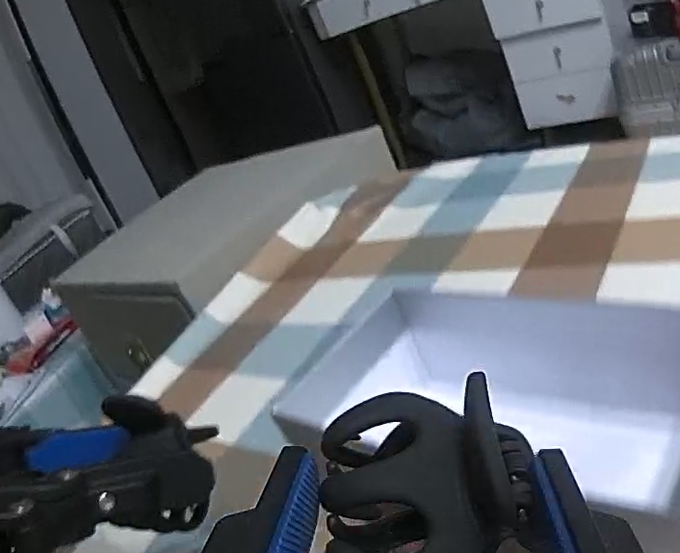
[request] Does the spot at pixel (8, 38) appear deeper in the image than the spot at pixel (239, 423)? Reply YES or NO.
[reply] YES.
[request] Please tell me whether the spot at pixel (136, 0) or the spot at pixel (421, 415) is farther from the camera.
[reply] The spot at pixel (136, 0) is the more distant one.
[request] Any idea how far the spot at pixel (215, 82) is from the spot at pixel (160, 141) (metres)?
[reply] About 0.61 meters.
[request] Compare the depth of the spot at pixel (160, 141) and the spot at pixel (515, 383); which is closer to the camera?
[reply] The spot at pixel (515, 383) is closest.
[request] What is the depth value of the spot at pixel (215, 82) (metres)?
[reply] The spot at pixel (215, 82) sits about 2.34 meters away.
